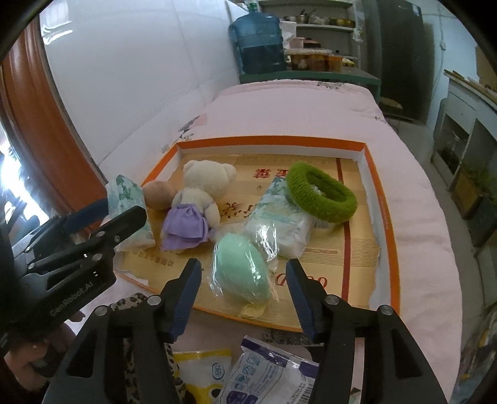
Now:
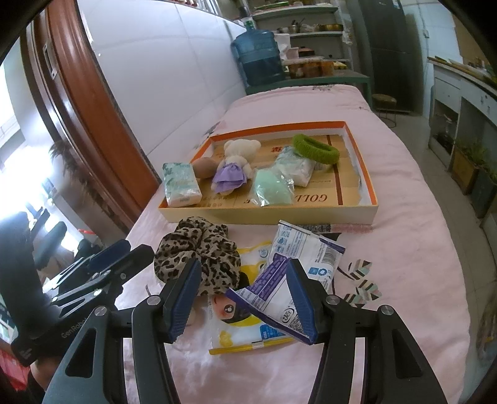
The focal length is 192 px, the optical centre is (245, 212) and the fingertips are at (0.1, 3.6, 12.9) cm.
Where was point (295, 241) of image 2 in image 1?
[263, 381]
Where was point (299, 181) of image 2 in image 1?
[290, 254]
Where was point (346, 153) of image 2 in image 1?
[362, 195]
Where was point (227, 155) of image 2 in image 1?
[186, 185]
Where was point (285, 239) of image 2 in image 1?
[247, 378]
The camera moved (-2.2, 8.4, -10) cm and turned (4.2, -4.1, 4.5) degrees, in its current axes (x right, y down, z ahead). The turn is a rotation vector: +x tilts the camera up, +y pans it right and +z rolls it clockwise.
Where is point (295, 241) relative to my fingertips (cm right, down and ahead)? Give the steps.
Match in image 1: (263, 381)
Lens distortion: too large to triangulate
Depth by eye ~ 17.8 cm
Right of the camera ~ 4.8 cm
Down from the camera ~ 2.8 cm
Offset = (right, down, depth) - fingertips = (4.8, 2.8, 17.8) - (0.1, 3.6, 12.9) = (4.7, -0.8, 4.9) cm
Would the fingertips close on that exact spot? no
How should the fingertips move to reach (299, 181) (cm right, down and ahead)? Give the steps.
Match in image 1: (290, 254)
Lens distortion: small
Corrected for the turn = (290, 254) rotated by (-4.2, 4.1, -4.5) degrees = (310, 266)
Disparity in y = 266 - 181 = 85 px
Pixels from centre = 266 - 212 = 54 px
Depth = (focal length * move down - pixels from centre * move ahead) / disparity = (192 * 8.4 - 54 * (-10)) / 85 = (1612.8 - (-540)) / 85 = 2152.8 / 85 = 25.3 cm
Right of the camera ~ 7.5 cm
Down from the camera ~ -4.2 cm
Offset = (right, down, depth) - fingertips = (7.5, -4.2, 25.3) - (0.1, 3.6, 12.9) = (7.4, -7.8, 12.4) cm
Would the fingertips close on that exact spot? no
